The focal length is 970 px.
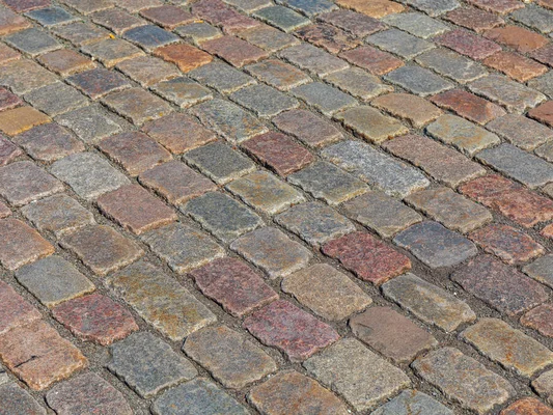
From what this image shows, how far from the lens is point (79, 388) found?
2821mm

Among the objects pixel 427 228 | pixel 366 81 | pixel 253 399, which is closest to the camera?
pixel 253 399

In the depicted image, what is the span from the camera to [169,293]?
10.5 ft

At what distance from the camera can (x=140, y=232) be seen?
346cm

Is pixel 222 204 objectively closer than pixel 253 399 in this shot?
No

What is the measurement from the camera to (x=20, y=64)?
14.7 feet

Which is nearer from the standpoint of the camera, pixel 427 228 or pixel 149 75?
pixel 427 228

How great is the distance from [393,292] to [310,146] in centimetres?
94

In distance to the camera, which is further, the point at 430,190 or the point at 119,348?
the point at 430,190

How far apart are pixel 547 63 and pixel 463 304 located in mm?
1819

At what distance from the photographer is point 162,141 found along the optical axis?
3.96m

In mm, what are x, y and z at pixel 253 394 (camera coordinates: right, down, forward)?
(-66, 543, 2821)

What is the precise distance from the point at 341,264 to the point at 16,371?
114cm

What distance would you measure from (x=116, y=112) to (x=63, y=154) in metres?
0.38

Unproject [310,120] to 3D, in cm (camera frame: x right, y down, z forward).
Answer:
(14, -37, 410)

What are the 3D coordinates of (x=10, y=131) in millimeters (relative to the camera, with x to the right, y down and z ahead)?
(-1093, -314, 4009)

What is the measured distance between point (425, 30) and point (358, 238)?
1.73 m

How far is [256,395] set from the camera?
2.82 meters

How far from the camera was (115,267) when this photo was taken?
10.8 ft

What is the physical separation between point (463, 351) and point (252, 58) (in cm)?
205

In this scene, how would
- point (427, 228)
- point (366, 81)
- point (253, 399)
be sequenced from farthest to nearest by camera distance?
point (366, 81), point (427, 228), point (253, 399)

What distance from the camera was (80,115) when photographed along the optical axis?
412 centimetres

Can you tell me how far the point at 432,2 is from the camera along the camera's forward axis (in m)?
5.08
